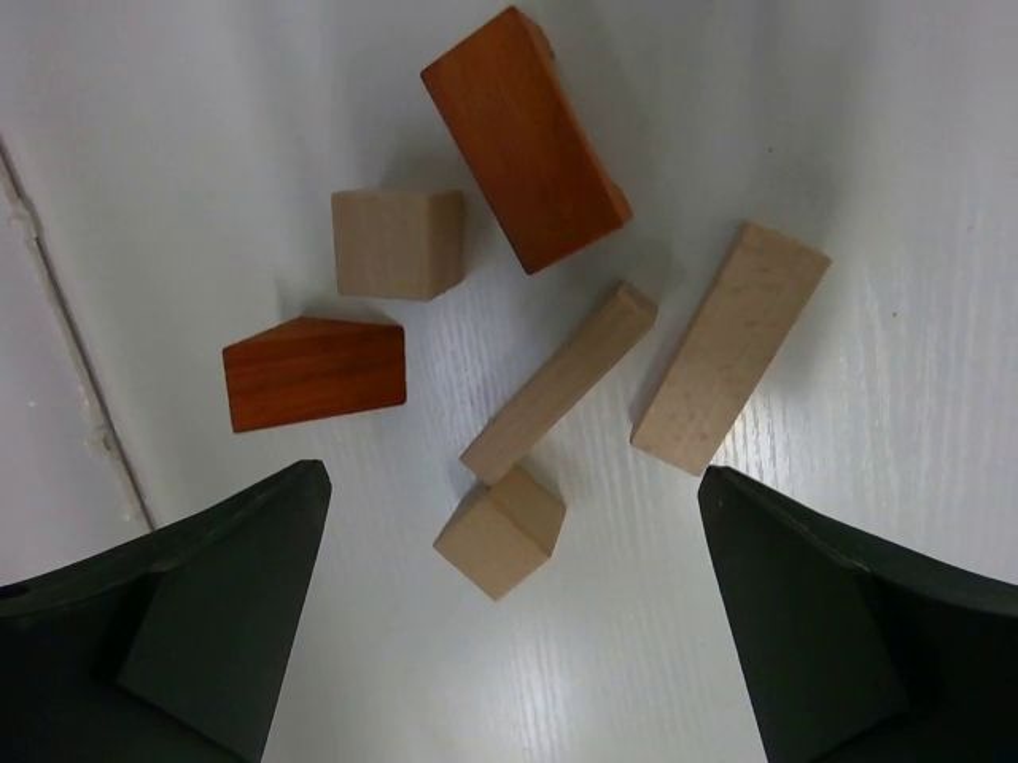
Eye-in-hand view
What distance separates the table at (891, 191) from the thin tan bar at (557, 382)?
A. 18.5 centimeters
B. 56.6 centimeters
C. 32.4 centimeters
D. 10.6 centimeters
D.
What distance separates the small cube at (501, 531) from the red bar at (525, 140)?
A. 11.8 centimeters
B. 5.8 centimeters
A.
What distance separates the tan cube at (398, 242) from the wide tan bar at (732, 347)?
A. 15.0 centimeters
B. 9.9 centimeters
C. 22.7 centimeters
B.
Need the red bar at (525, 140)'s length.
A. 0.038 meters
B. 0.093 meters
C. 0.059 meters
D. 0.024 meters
C.
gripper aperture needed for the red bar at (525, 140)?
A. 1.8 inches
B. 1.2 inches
B.
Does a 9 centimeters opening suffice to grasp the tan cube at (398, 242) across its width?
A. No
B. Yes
B.
